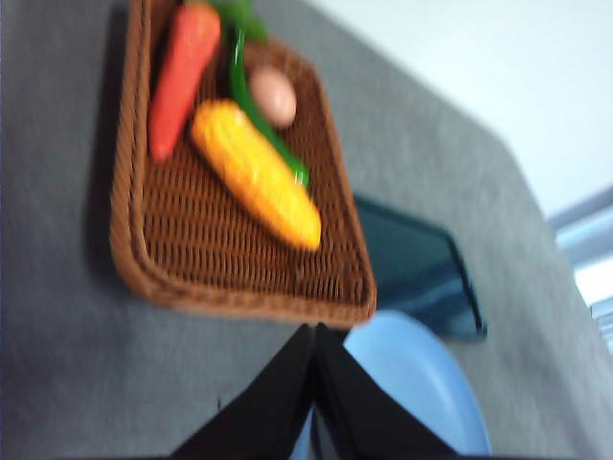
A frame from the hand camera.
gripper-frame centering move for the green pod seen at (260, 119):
left by 0.050 metres and up by 0.028 metres
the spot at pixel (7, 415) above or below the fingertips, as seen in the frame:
below
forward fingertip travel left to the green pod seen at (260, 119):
0.298 metres
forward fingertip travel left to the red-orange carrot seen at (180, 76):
0.242 metres
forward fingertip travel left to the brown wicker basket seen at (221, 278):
0.173 metres
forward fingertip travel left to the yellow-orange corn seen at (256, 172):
0.217 metres
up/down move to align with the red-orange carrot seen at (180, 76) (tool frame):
up by 0.065 metres
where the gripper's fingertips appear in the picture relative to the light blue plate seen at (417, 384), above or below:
above
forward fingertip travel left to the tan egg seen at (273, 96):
0.325 metres
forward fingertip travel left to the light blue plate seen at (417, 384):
0.237 metres
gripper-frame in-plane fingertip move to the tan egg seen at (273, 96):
left by 0.039 metres and up by 0.046 metres
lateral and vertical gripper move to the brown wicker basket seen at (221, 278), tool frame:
left by 0.067 metres and down by 0.069 metres
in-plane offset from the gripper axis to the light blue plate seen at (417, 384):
right by 0.098 metres and down by 0.215 metres
